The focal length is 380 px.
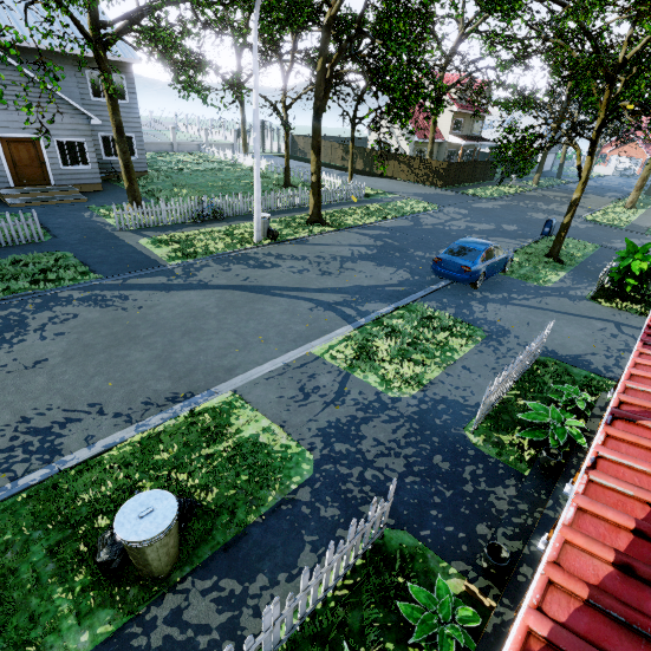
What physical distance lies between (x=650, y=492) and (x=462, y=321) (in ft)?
32.4

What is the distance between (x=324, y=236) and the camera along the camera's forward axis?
18.1m

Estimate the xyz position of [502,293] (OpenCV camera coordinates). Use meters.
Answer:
(6.46, -1.16, 13.46)

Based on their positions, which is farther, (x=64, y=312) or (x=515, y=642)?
(x=64, y=312)

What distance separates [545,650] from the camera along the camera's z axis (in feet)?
4.16

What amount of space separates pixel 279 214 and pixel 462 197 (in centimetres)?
1768

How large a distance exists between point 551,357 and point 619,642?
9.86 m

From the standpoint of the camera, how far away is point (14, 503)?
18.3 feet

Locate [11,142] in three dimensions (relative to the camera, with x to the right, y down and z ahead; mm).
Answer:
(-14162, -8279, 17880)

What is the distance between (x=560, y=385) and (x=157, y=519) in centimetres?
788

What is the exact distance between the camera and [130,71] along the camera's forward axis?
22399 millimetres

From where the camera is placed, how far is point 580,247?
65.6 ft

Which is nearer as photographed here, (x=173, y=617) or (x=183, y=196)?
(x=173, y=617)

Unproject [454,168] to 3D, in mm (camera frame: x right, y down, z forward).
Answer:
(11865, -14375, 34305)

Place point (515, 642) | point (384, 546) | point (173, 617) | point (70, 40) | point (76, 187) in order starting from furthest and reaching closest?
point (76, 187) → point (70, 40) → point (384, 546) → point (173, 617) → point (515, 642)

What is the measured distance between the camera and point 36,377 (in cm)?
794

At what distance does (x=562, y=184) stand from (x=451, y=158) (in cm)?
1480

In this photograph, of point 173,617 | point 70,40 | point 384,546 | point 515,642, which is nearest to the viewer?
point 515,642

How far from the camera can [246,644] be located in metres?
3.39

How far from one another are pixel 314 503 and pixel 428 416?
119 inches

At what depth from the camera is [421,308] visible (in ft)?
38.7

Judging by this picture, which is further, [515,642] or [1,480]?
[1,480]

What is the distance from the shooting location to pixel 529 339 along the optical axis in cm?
1056
